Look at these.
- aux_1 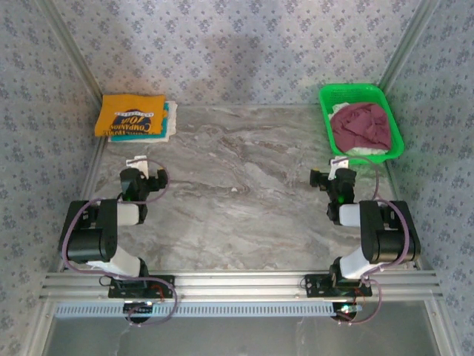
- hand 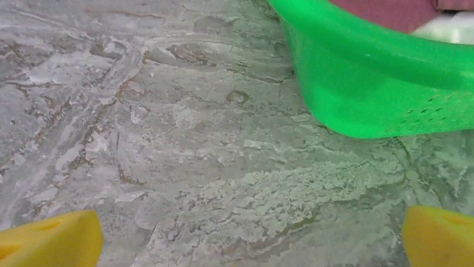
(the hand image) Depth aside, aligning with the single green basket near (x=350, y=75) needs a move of 41 mm to the right and 30 mm up.
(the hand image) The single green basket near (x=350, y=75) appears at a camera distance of 126 mm.
